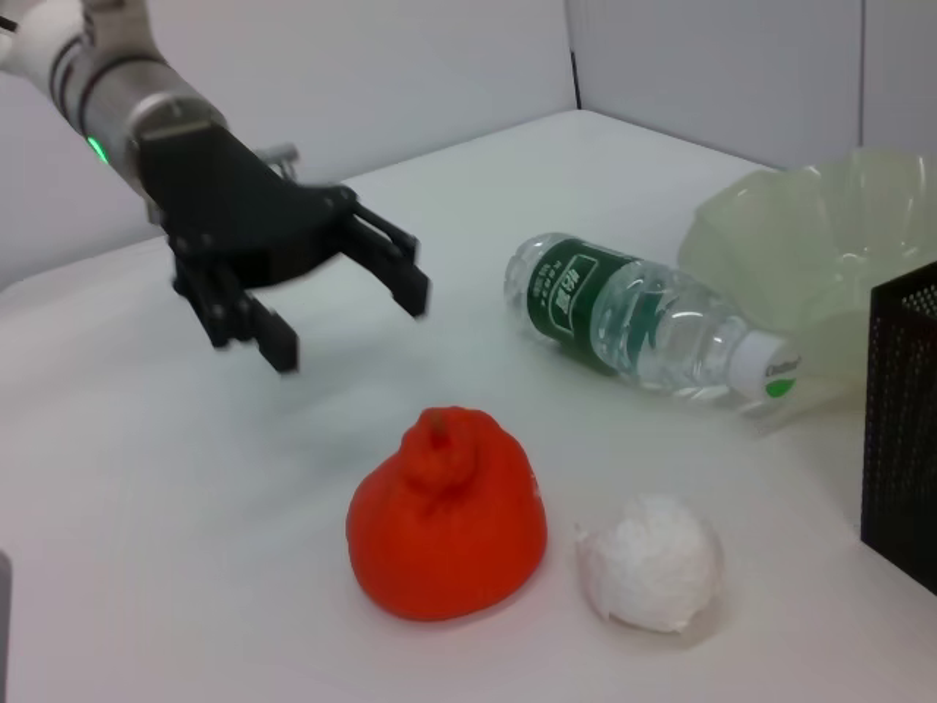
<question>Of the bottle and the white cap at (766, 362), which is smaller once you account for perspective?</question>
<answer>the white cap</answer>
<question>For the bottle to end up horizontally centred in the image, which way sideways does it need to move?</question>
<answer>left</answer>
